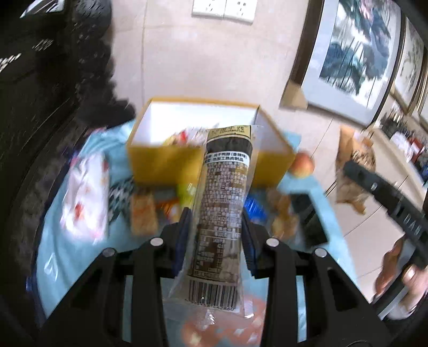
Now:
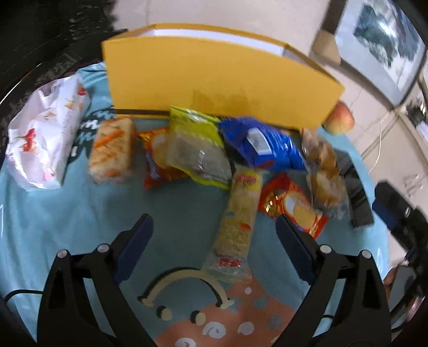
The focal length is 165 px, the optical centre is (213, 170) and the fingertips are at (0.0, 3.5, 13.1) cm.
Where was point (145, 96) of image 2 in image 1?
[159, 177]
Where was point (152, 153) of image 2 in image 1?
[171, 218]
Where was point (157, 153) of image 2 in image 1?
[174, 218]
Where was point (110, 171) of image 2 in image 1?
[148, 232]
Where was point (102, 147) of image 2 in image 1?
[139, 217]
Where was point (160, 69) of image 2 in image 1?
[169, 162]
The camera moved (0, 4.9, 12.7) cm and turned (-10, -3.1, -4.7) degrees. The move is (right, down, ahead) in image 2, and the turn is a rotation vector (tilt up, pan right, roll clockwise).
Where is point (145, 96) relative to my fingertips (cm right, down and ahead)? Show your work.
Match in image 1: (159, 177)
Lens distortion: too large to triangulate
Depth by eye ~ 18.3 cm
Right of the camera ~ -8.6 cm
Down from the camera ~ -9.5 cm
Offset = (right, down, depth) - fingertips = (-8.6, -9.5, 18.3) - (0.0, 3.5, 13.1) = (-8.6, -13.0, 5.2) cm
Is that point where the fingertips would close? no
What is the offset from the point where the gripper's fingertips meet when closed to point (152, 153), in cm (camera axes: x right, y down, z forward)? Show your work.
Match in image 1: (171, 218)
Lens distortion: too large to triangulate
Depth by eye ~ 16.2 cm
Right of the camera ~ -6.3 cm
Down from the camera ~ -1.8 cm
Offset = (right, down, depth) - fingertips = (-6.3, -1.8, 16.2) - (0.0, 3.5, 13.1) = (-6.3, -5.3, 3.1) cm
Is that point where the fingertips would close? no
